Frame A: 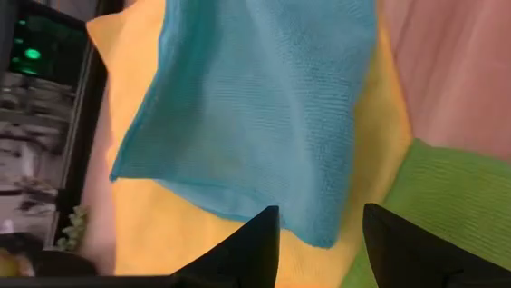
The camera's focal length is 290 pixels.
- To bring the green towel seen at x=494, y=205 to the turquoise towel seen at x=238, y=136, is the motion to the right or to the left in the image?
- Left.
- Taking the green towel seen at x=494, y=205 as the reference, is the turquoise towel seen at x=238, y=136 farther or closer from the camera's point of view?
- Farther.
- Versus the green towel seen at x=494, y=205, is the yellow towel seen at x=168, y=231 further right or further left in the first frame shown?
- Left.
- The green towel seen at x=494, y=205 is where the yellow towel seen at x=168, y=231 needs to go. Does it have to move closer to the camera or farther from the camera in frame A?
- Closer.
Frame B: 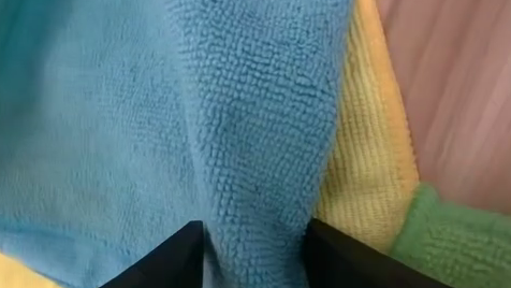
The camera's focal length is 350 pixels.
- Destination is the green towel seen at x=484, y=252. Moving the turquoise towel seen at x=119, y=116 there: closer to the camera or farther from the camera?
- Closer.
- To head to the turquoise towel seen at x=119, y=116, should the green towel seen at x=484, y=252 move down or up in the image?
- Up.
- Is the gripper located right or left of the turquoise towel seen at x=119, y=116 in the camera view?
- Right.
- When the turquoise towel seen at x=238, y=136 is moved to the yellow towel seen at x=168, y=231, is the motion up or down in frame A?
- Down.
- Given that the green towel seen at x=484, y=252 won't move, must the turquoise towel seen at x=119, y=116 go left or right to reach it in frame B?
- Right.
